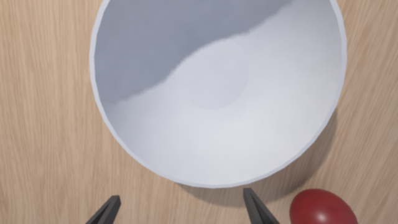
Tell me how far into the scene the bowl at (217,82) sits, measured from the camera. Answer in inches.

6.7 inches

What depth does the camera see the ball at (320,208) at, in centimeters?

16.7 centimeters

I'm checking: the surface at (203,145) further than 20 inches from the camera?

no

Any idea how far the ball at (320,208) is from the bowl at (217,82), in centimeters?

14.4 centimeters

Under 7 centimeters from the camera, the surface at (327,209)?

no

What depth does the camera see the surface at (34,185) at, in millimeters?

207 millimeters

